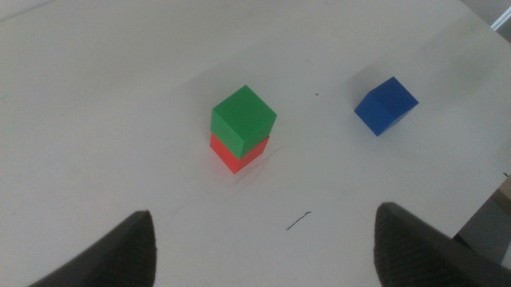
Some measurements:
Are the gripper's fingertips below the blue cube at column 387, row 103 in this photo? Yes.
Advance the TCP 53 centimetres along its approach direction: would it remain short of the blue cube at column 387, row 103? No.
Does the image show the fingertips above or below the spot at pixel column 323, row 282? Above.
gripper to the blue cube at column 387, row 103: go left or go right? Right.
